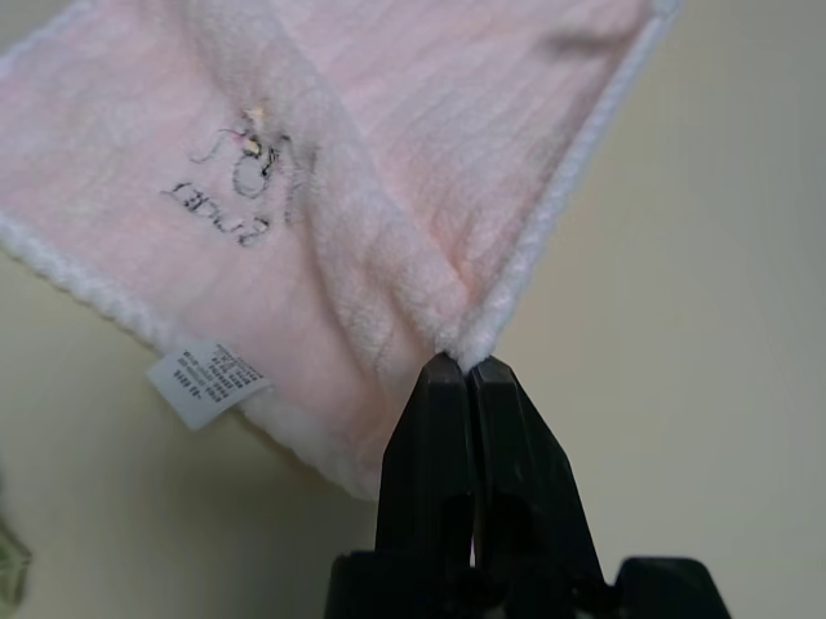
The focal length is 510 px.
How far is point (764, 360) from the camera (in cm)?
19.3
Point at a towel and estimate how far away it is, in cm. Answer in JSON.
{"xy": [316, 186], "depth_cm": 17.6}
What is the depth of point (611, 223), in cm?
20.7
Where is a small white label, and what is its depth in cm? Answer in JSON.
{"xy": [201, 379], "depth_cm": 15.7}
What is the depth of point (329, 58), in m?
0.207
